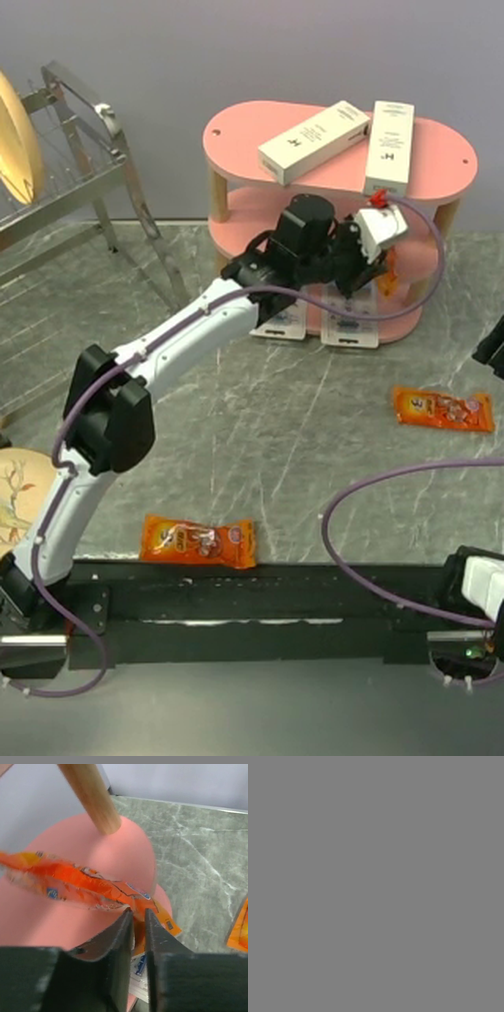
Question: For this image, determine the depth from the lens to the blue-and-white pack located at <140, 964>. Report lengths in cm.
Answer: 33.0

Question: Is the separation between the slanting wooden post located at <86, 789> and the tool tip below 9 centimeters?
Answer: No

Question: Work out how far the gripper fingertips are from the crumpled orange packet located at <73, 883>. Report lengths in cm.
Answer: 6.1

